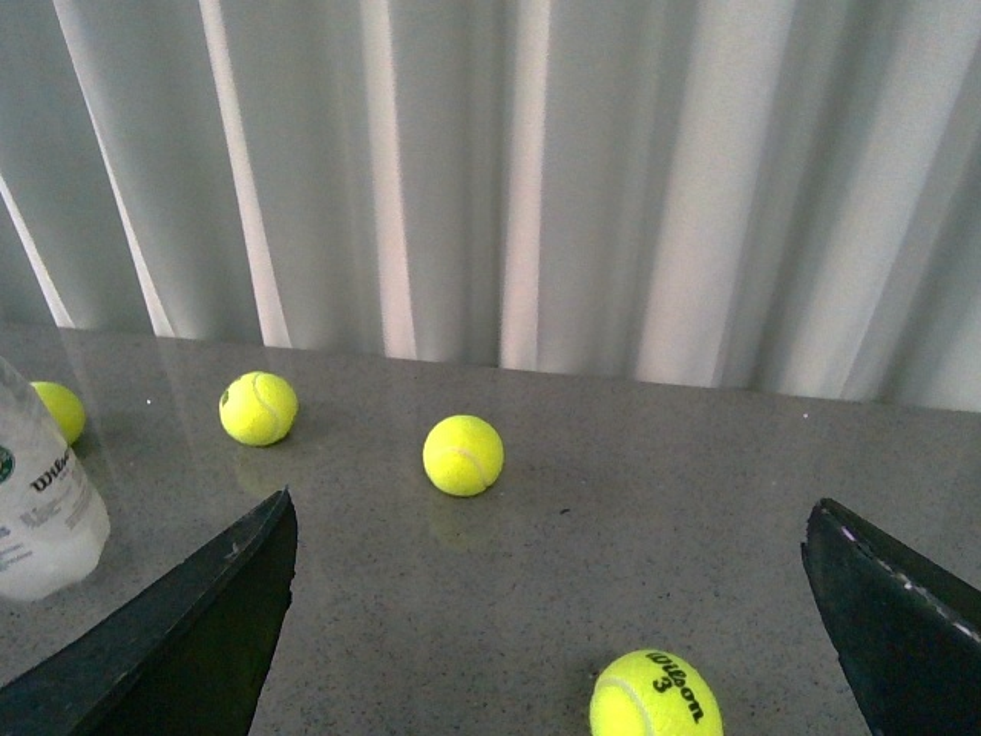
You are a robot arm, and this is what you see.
> Figure out whether the ball at (649, 693) lies left or right of the hand.
right
> How far ahead, along the approach direction, is the ball at (649, 693) from the gripper fingers (mm)?
103 millimetres
> Determine the vertical component, in the gripper camera image, of the ball at (649, 693)'s offset from the gripper's pointing line. Measure in mm.
down: 214 millimetres
